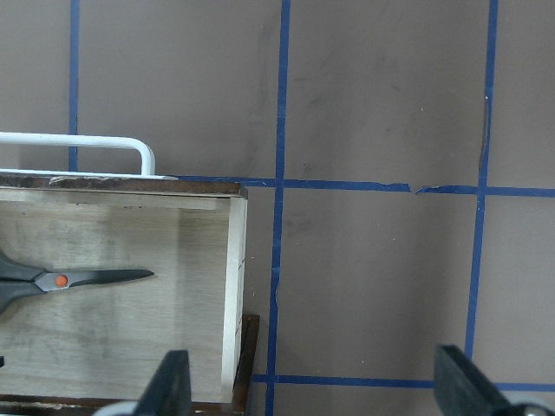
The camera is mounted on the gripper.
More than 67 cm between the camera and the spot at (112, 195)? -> No
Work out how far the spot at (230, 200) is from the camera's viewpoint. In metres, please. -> 0.306 m
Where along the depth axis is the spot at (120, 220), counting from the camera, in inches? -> 13.6 in
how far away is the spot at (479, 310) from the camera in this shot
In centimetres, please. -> 48.1 cm
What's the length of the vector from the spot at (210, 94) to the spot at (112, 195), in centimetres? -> 20.5 cm
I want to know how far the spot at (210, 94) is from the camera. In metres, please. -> 0.464 m
